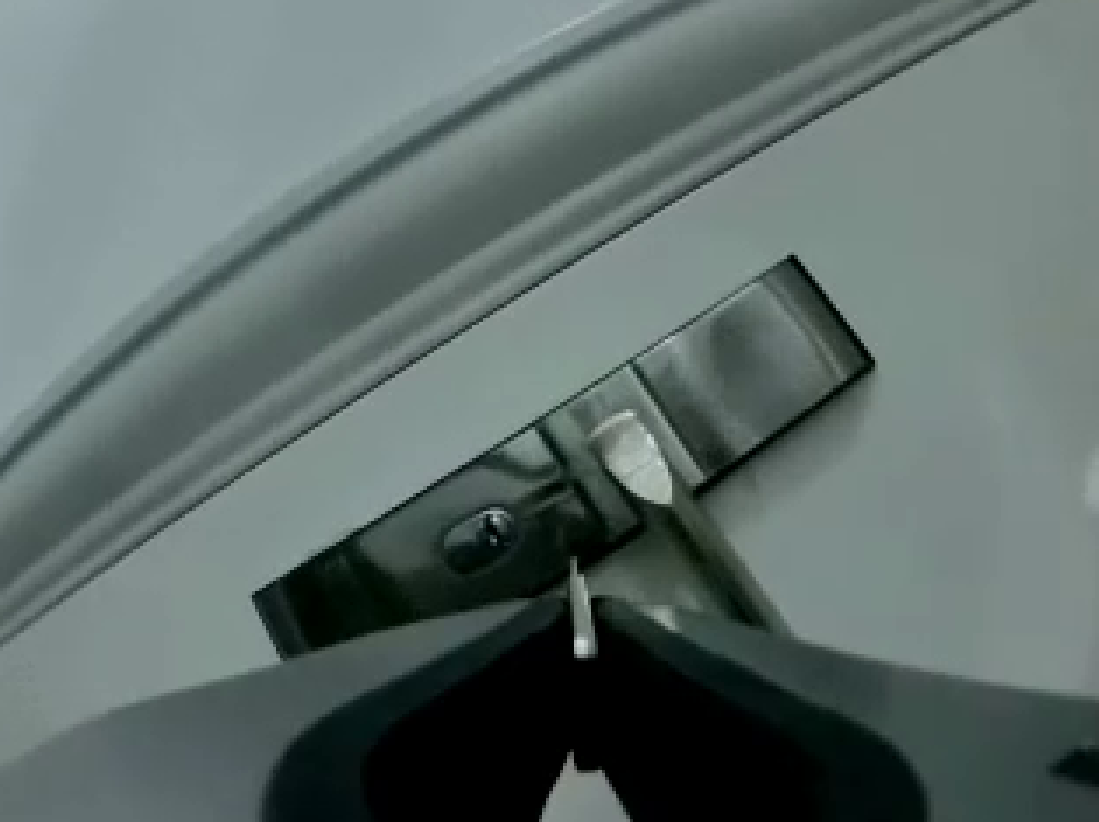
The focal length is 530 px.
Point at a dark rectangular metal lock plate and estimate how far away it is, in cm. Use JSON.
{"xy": [740, 376], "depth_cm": 23.8}
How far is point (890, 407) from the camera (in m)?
0.24
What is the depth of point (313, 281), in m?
0.26
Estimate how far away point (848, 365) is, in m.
0.24
